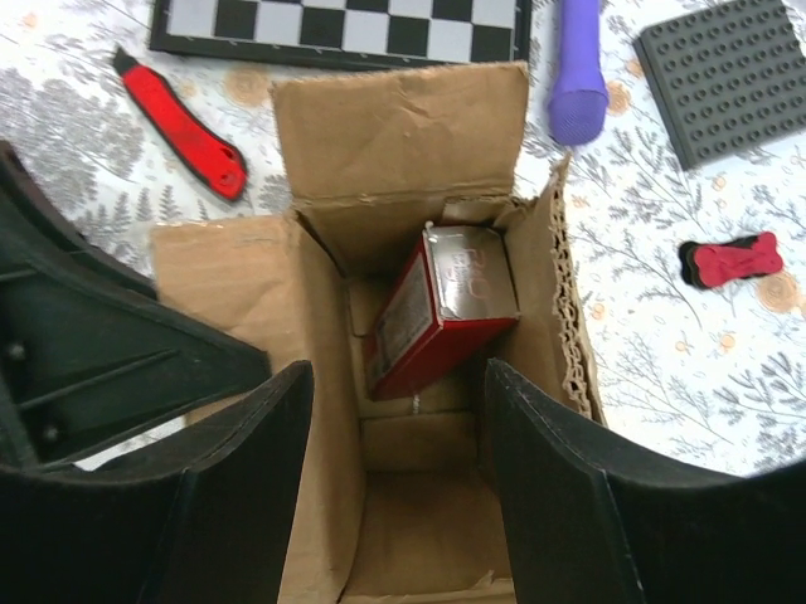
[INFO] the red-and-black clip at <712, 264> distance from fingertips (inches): 14.7
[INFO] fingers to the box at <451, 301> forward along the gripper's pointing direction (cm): 6.2
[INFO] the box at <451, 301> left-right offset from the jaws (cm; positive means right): 2.2
